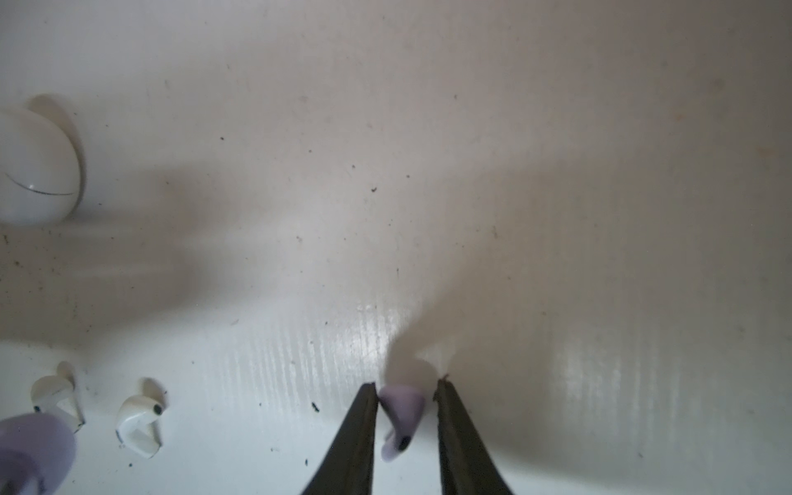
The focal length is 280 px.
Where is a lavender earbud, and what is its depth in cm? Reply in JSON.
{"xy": [402, 401], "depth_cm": 10.2}
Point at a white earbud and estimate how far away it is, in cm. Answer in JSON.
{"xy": [141, 409], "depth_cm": 12.7}
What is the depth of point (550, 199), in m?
0.084
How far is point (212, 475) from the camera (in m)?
0.132
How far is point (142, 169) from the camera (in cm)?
11.9
